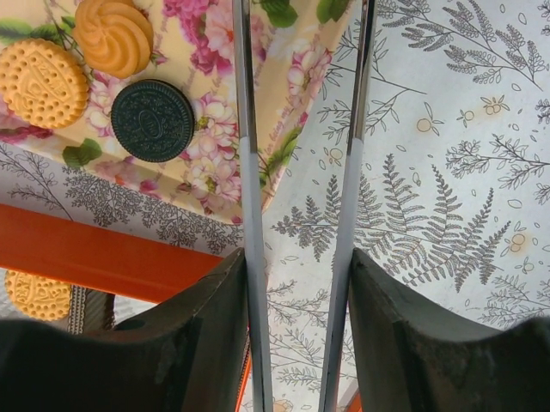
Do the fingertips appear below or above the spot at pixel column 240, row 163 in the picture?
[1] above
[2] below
2
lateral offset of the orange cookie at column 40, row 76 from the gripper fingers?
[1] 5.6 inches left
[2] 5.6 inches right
1
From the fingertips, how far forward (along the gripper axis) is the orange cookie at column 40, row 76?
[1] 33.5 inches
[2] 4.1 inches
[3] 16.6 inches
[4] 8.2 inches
2
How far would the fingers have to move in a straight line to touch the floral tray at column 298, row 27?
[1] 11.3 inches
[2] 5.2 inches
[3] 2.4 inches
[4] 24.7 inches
2
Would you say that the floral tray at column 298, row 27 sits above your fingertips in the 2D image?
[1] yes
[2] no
1
